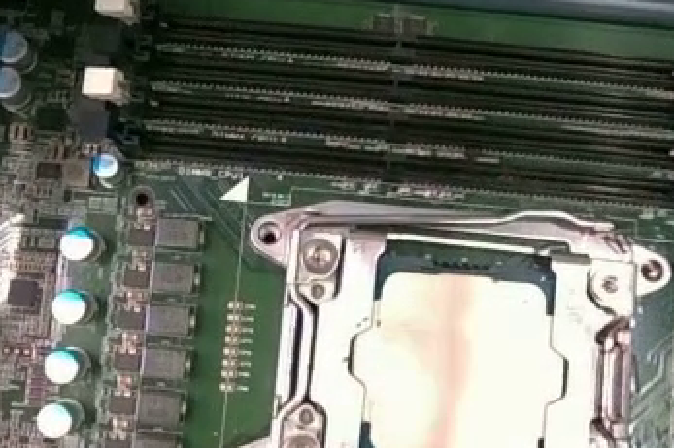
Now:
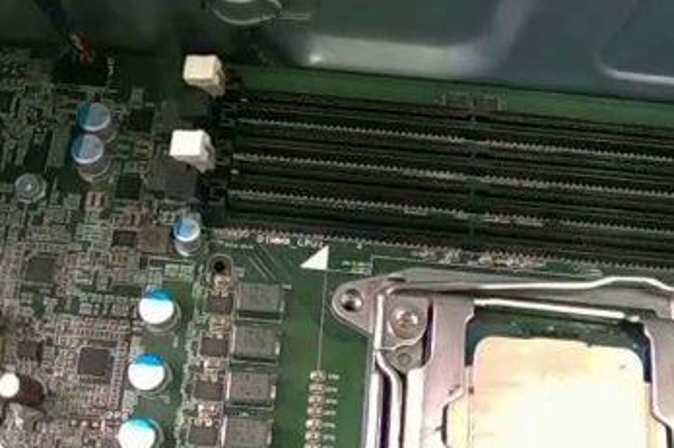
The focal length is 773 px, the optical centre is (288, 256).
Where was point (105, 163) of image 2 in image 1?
[26, 94]
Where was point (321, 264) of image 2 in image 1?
[241, 196]
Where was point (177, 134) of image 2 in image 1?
[89, 72]
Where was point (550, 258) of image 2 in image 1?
[469, 189]
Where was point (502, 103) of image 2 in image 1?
[430, 26]
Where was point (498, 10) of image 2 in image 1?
out of view
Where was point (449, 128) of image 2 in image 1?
[374, 55]
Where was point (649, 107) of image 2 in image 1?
[585, 28]
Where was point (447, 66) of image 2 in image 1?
out of view
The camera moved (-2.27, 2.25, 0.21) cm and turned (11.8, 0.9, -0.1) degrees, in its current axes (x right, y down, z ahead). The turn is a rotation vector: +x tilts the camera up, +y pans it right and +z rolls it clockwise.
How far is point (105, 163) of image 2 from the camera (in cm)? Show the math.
In image 1: (26, 94)
Lens distortion: small
Without the rotation = (26, 94) rotated by (-11.8, -0.9, 0.1) degrees = (18, 255)
Disparity in y = 255 - 163 = 92 px
Pixels from centre = 255 - 256 = -1 px
Depth = (focal length * move down - pixels from centre * move ahead) / disparity = (773 * 2.25 - (-1) * 0.21) / 92 = (1739.25 - (-0.21)) / 92 = 1739.46 / 92 = 18.9 cm
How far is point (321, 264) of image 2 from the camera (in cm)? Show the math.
In image 1: (241, 196)
Lens distortion: small
Without the rotation = (241, 196) rotated by (-11.8, -0.9, 0.1) degrees = (228, 356)
Disparity in x = 228 - 321 = -93 px
Pixels from centre = 228 - 288 = -60 px
Depth = (focal length * move right - pixels from centre * move ahead) / disparity = (773 * (-2.27) - (-60) * 0.21) / (-93) = (-1754.71 - (-12.6)) / (-93) = -1742.11 / (-93) = 18.7 cm
